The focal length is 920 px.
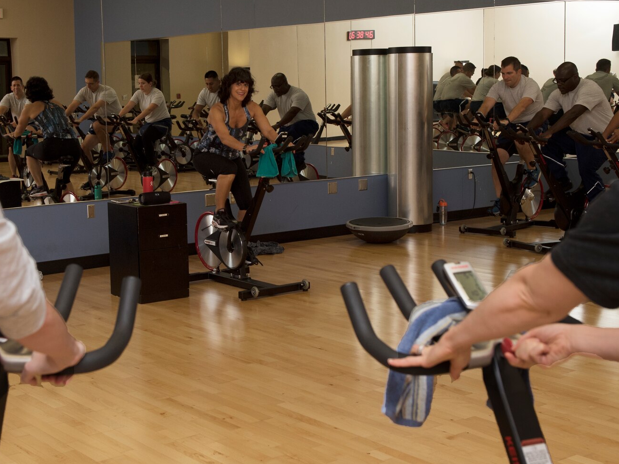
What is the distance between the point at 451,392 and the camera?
14.4ft

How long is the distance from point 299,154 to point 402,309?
7579 millimetres

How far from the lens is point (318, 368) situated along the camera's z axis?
4.77 m

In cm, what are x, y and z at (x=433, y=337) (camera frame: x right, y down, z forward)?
(21, 18, 155)

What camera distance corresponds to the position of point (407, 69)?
884 centimetres

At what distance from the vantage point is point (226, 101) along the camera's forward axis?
270 inches

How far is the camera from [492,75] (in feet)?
33.5

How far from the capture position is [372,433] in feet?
12.5

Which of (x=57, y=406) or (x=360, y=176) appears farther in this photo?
(x=360, y=176)

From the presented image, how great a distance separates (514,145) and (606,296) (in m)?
8.47

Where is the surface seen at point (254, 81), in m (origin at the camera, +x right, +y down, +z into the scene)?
(-0.51, -1.40, 8.54)

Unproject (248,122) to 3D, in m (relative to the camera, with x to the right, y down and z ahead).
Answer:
(-0.47, -0.84, 7.02)

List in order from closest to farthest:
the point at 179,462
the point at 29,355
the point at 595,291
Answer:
the point at 595,291, the point at 29,355, the point at 179,462

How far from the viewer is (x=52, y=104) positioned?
728 cm

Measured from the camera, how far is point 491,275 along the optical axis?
23.5ft

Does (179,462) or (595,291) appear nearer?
(595,291)

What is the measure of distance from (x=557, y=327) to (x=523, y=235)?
25.1 ft

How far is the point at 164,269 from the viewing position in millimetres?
6397

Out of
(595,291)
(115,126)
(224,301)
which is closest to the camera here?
(595,291)

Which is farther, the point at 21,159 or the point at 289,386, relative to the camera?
the point at 21,159

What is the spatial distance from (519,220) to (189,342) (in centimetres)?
526

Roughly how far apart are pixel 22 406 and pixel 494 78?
24.0 feet

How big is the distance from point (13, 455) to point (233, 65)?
5.34m
